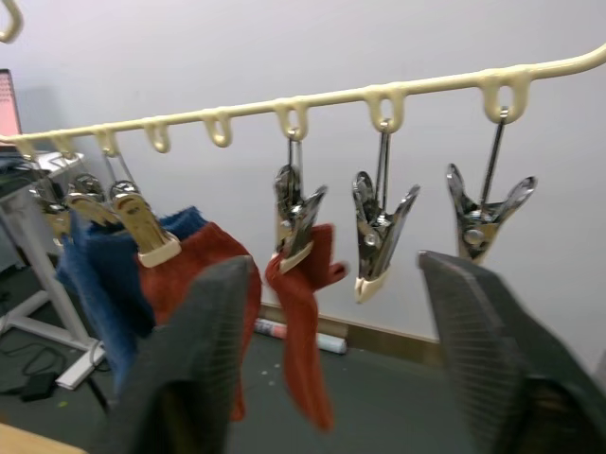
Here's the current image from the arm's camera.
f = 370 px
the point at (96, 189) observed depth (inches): 8.7
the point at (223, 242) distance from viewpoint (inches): 9.0
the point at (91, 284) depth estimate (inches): 9.2
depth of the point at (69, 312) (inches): 43.1
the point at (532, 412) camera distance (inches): 2.6
